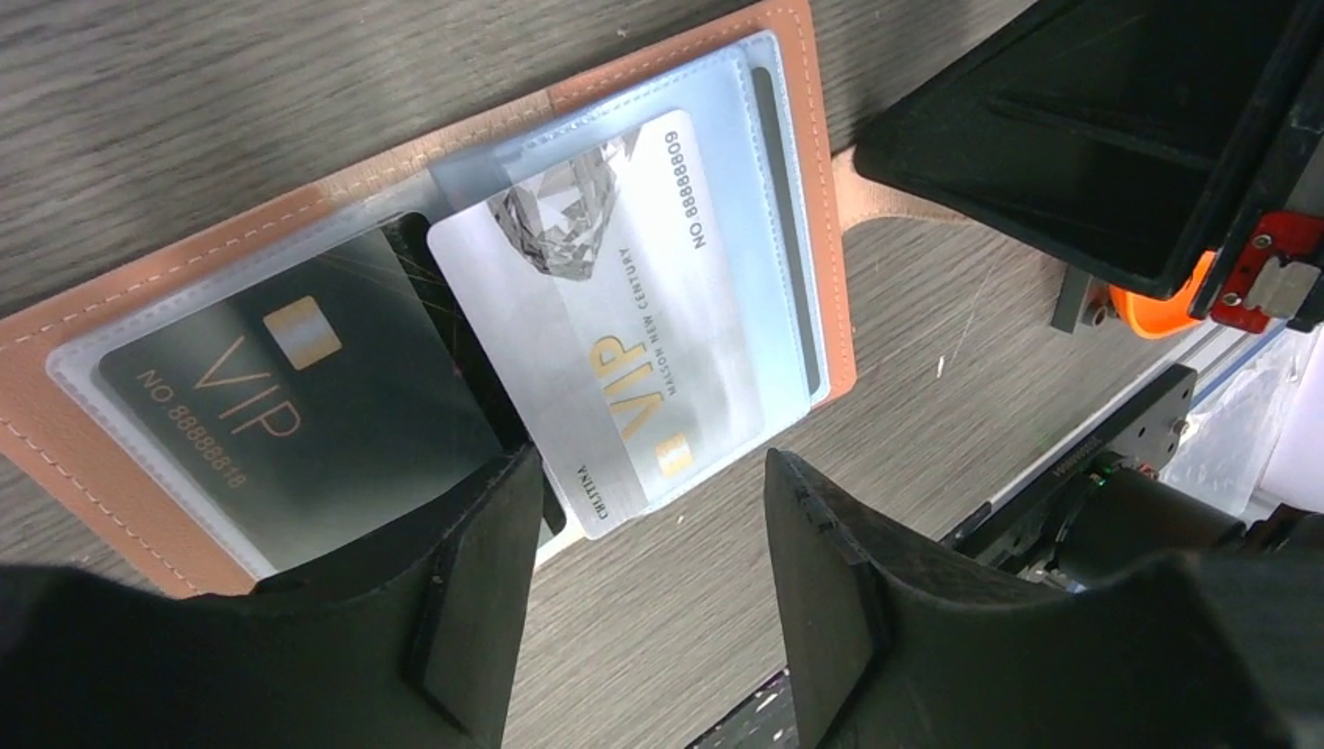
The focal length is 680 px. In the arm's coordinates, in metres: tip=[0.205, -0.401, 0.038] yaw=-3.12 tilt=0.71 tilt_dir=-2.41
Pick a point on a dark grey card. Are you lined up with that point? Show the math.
Dark grey card: pixel (297, 406)
Where the gripper would land if it went straight down: (623, 438)
Error right in the picture ≈ -0.063 m
Error up in the picture ≈ 0.024 m
Picture right, in the arm's axes = (cos(yaw), sin(yaw)) = (cos(-3.12), sin(-3.12)) = (-1.000, -0.022)
Picture up, in the arm's axes = (-sin(yaw), cos(yaw)) = (0.022, -1.000)
Move = error right × picture right + error up × picture up = -0.063 × (-1.000, -0.022) + 0.024 × (0.022, -1.000) = (0.064, -0.023) m
New position = tip + move = (0.205, -0.401) + (0.064, -0.023) = (0.269, -0.424) m
Distance to move = √(0.064² + (-0.023)²) = 0.068 m
Lined up (within 0.02 m)? 0.068 ≥ 0.02, so no
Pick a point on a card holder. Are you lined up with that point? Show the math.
Card holder: pixel (78, 453)
Where the gripper would land if it went straight down: (623, 438)
Error right in the picture ≈ -0.095 m
Error up in the picture ≈ 0.023 m (as if seen from straight overhead; perspective puts the point's pixel below the landing spot)
Picture right, in the arm's axes = (cos(yaw), sin(yaw)) = (cos(-3.12), sin(-3.12)) = (-1.000, -0.022)
Picture up, in the arm's axes = (-sin(yaw), cos(yaw)) = (0.022, -1.000)
Move = error right × picture right + error up × picture up = -0.095 × (-1.000, -0.022) + 0.023 × (0.022, -1.000) = (0.096, -0.021) m
New position = tip + move = (0.205, -0.401) + (0.096, -0.021) = (0.301, -0.422) m
Distance to move = √(0.096² + (-0.021)²) = 0.098 m
Lined up (within 0.02 m)? 0.098 ≥ 0.02, so no
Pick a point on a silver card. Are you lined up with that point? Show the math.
Silver card: pixel (625, 344)
Where the gripper would land if it went straight down: (623, 438)
Error right in the picture ≈ 0.000 m
Error up in the picture ≈ 0.023 m
Picture right, in the arm's axes = (cos(yaw), sin(yaw)) = (cos(-3.12), sin(-3.12)) = (-1.000, -0.022)
Picture up, in the arm's axes = (-sin(yaw), cos(yaw)) = (0.022, -1.000)
Move = error right × picture right + error up × picture up = 0.000 × (-1.000, -0.022) + 0.023 × (0.022, -1.000) = (0.001, -0.023) m
New position = tip + move = (0.205, -0.401) + (0.001, -0.023) = (0.206, -0.424) m
Distance to move = √(0.001² + (-0.023)²) = 0.023 m
Lined up (within 0.02 m)? 0.023 ≥ 0.02, so no
